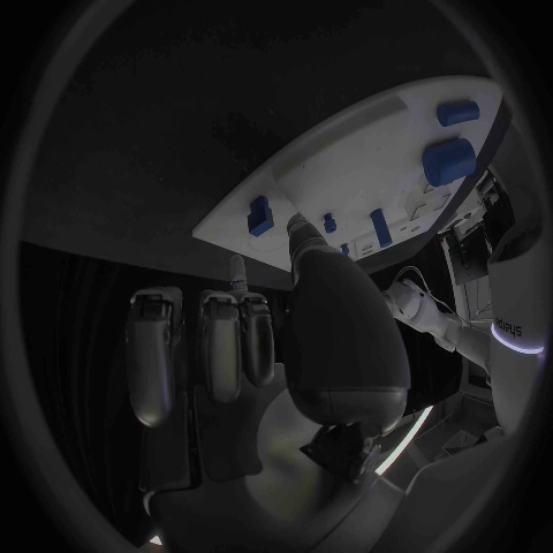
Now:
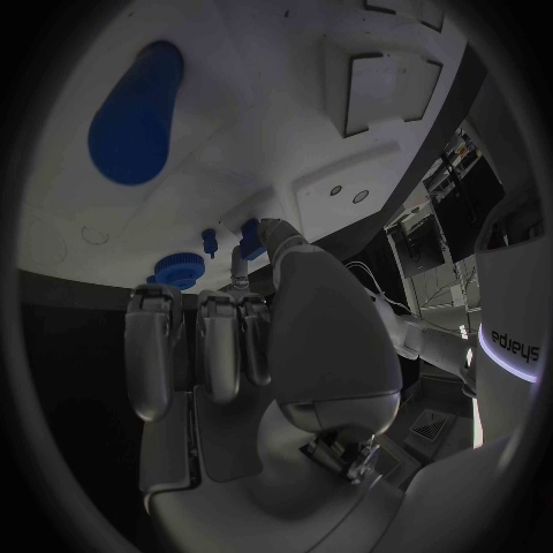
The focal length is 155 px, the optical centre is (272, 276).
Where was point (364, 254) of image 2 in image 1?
[418, 258]
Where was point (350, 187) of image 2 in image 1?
[409, 226]
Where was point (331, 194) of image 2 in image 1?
[400, 230]
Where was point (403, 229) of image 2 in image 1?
[456, 234]
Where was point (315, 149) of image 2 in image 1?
[397, 216]
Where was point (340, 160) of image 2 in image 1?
[406, 218]
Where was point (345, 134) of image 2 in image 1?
[410, 220]
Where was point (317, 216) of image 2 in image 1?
[391, 238]
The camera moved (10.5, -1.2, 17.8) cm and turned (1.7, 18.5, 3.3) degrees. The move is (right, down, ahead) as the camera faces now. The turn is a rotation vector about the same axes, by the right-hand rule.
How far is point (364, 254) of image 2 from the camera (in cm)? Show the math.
In image 1: (418, 258)
Lens distortion: too large to triangulate
Depth ≈ 116.5 cm
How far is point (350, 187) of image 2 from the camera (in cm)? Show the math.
In image 1: (409, 226)
Lens distortion: too large to triangulate
Depth ≈ 14.0 cm
